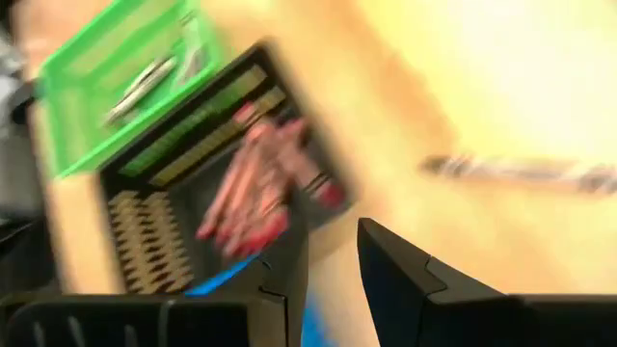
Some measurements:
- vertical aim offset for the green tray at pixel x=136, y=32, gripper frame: up by 0.076 m
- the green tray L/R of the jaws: left
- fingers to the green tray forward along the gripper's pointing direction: 0.190 m
